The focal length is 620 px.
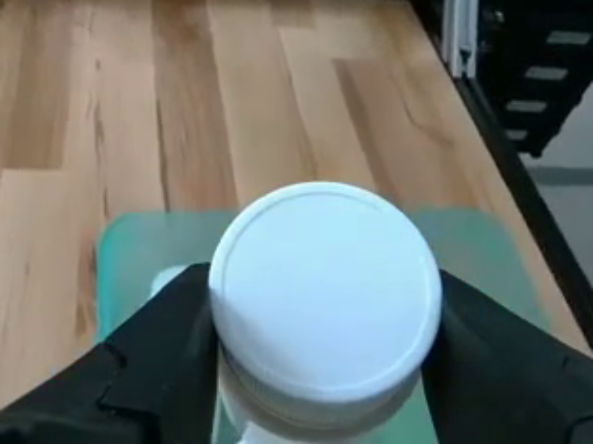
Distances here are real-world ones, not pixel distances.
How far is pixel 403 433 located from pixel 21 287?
0.197 metres

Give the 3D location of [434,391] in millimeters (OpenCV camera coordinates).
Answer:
(21, 26, 98)

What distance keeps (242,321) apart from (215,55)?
38.5 centimetres

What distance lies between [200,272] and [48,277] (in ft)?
0.760

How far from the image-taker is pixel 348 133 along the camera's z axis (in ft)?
1.380

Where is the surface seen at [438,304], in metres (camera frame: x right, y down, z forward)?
(0.021, 0.012, 0.093)

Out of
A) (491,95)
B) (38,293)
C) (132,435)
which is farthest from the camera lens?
(491,95)

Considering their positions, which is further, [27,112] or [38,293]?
[27,112]

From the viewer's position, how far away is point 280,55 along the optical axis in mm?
462

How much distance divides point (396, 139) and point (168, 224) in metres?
0.214

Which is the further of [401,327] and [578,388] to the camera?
[401,327]

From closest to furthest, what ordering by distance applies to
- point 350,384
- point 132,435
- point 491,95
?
1. point 132,435
2. point 350,384
3. point 491,95

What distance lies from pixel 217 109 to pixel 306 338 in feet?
1.105

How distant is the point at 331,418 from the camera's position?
9.3cm

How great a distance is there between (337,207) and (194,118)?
0.317 m

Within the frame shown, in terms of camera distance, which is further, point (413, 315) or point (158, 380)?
point (413, 315)

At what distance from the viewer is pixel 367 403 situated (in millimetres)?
90

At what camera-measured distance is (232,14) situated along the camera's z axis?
1.592 ft

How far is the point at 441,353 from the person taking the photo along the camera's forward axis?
0.309 ft

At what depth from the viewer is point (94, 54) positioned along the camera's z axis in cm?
42.0

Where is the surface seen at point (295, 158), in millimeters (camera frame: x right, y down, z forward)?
(-1, -41, 395)

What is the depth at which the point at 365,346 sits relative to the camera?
90mm

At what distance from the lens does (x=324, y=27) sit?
50.0 centimetres
